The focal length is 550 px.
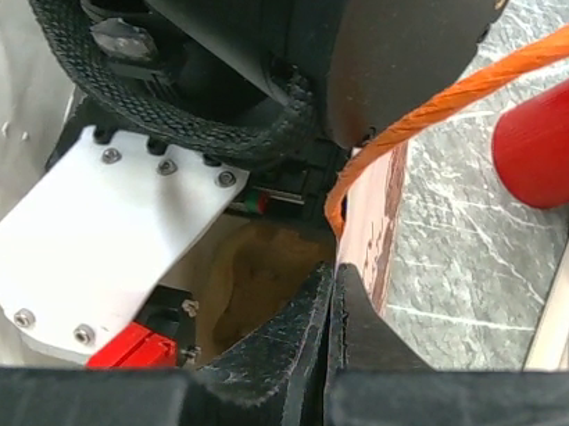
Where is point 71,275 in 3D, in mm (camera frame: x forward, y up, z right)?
(163, -18, -60)

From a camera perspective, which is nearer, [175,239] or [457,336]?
[175,239]

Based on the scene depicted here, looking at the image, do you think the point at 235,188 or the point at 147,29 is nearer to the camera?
the point at 147,29

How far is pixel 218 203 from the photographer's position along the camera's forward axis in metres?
0.17

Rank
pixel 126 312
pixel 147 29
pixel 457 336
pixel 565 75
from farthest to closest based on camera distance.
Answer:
1. pixel 565 75
2. pixel 457 336
3. pixel 126 312
4. pixel 147 29

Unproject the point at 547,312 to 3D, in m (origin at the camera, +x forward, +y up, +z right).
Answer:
(0.470, -0.091, 0.238)

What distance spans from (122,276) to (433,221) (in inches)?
13.93

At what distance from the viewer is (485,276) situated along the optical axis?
0.47 m

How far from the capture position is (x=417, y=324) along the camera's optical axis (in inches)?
17.59

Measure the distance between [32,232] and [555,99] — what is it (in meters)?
0.41

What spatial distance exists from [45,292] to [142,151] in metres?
0.05

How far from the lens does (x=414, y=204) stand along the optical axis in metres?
0.47

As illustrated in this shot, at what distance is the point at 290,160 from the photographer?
0.595 ft

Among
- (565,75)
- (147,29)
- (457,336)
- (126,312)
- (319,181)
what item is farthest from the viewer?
(565,75)

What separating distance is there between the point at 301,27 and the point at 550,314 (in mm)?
469

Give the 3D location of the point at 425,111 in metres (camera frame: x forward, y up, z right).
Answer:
(0.100, 0.019, 0.026)

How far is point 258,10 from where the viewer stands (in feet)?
0.28

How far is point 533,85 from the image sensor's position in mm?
521

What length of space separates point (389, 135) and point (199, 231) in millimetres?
81

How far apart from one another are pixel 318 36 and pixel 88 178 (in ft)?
0.39

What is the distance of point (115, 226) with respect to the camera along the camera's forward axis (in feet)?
0.55

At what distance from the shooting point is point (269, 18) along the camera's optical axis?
3.31 inches

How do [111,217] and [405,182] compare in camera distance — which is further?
[405,182]
